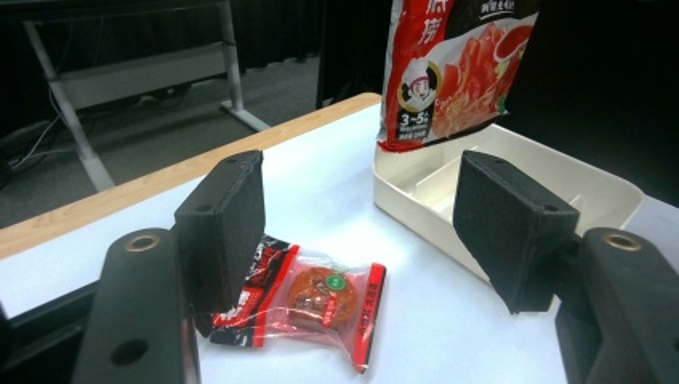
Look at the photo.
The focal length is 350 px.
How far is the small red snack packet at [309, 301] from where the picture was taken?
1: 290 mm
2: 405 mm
1
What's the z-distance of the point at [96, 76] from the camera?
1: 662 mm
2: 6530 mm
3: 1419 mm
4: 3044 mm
3
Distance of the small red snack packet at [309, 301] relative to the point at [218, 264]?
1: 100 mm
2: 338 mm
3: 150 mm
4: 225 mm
4
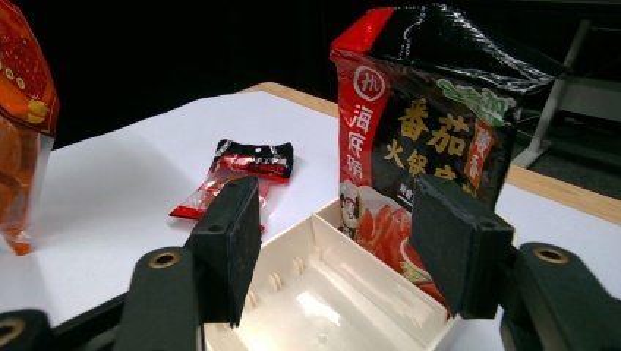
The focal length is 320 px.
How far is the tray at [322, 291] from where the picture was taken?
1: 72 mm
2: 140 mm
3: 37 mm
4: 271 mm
4
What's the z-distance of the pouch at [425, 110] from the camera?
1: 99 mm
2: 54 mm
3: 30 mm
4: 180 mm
4
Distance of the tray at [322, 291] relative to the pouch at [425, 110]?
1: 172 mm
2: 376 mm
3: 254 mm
1
